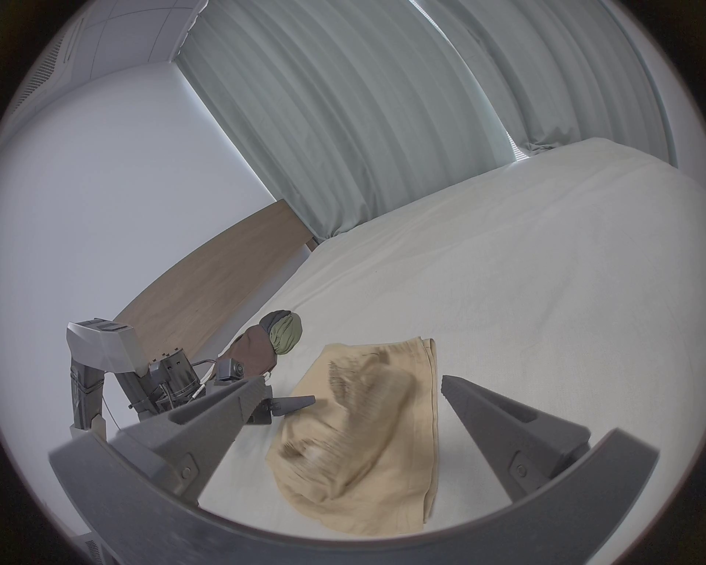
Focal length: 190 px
Operator: Which is further into the scene, the point at (197,183) or the point at (469,286)?
Robot: The point at (197,183)
Operator: The point at (230,259) and the point at (421,150): distance? Give it in centimeters.
Robot: 121.1 cm
Operator: How far does the point at (381,188) lie from the point of view of this shot? Give it in centimeters.
Robot: 107.9 cm
